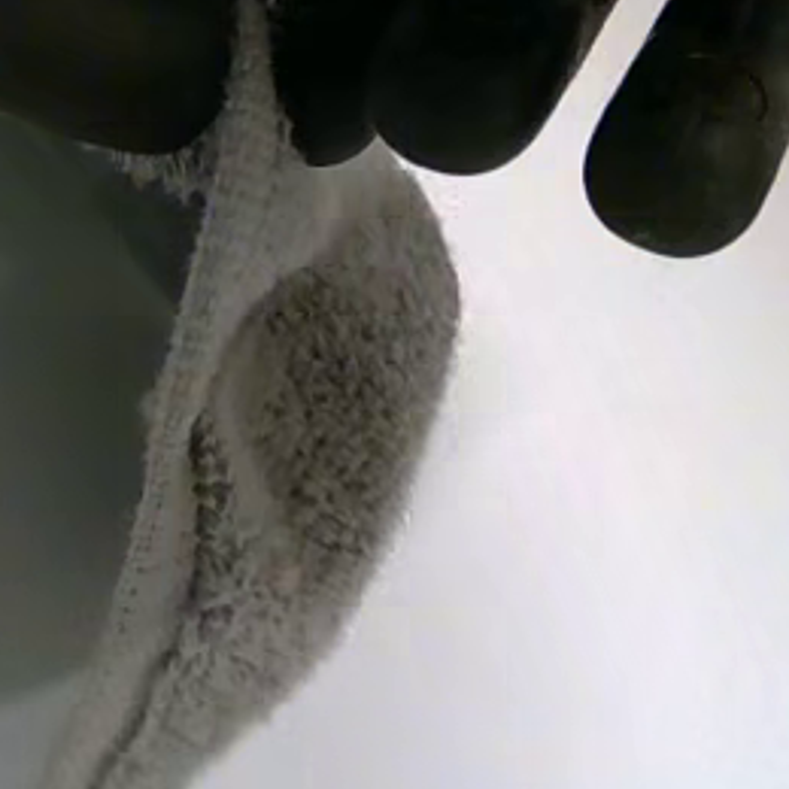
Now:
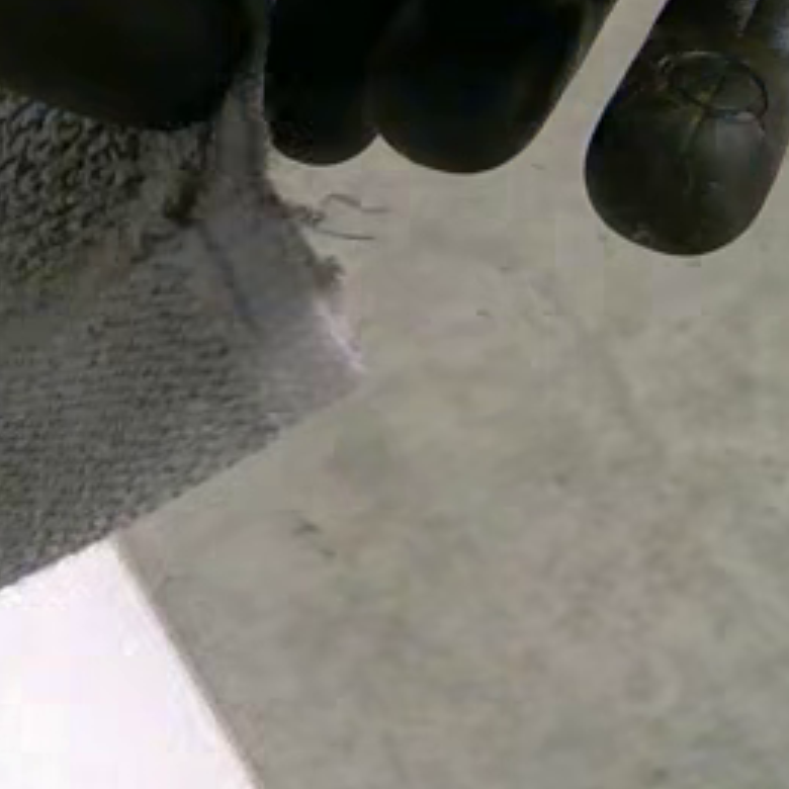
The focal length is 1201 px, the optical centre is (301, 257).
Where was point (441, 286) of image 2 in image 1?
out of view
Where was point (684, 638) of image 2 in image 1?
out of view
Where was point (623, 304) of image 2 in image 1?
out of view
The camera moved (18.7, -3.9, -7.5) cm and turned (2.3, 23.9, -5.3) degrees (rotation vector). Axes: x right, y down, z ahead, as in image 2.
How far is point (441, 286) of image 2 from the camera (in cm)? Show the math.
Match in image 1: out of view, so can't triangulate
Depth ≈ 65.5 cm
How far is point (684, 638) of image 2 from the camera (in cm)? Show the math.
Match in image 1: out of view, so can't triangulate
Depth ≈ 63.9 cm
